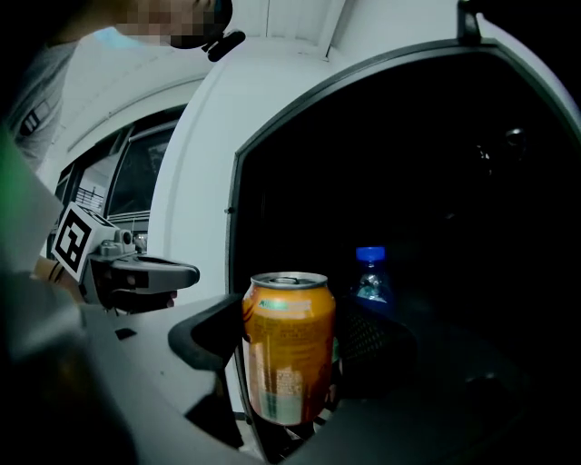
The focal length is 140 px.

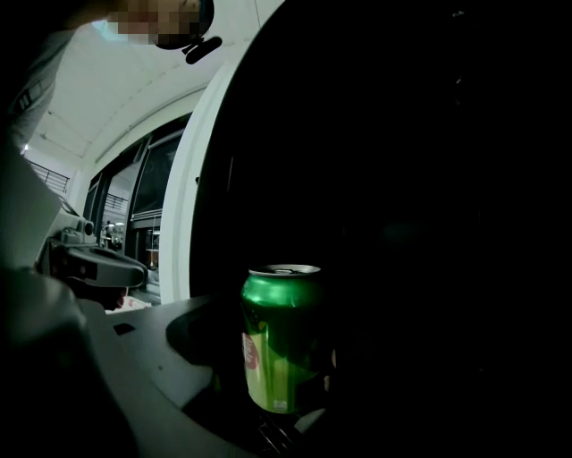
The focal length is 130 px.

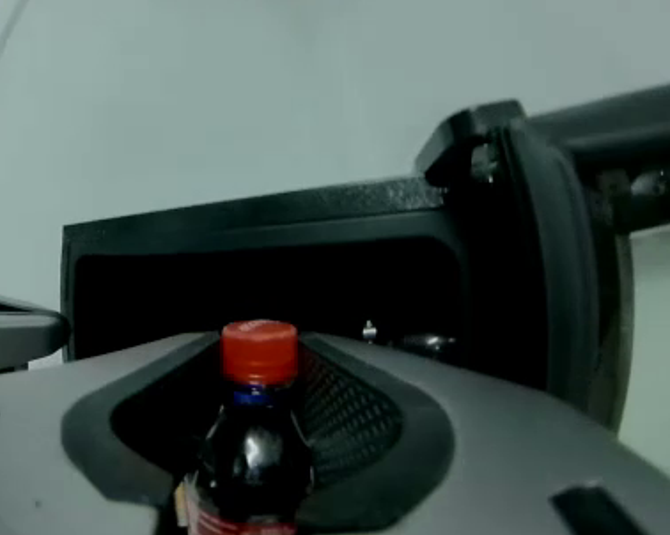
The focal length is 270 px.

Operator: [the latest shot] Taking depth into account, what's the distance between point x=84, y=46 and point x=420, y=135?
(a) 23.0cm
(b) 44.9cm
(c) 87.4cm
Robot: c
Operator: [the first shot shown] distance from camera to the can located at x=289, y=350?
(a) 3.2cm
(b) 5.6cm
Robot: b
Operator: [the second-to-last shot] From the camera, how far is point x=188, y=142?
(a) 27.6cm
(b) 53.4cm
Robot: b
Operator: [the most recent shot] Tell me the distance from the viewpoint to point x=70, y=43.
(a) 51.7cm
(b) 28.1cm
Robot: b
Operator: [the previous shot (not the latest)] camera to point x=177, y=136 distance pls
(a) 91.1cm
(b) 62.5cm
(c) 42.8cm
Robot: a
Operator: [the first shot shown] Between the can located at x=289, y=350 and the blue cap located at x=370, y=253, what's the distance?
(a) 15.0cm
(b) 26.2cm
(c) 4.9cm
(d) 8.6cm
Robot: a
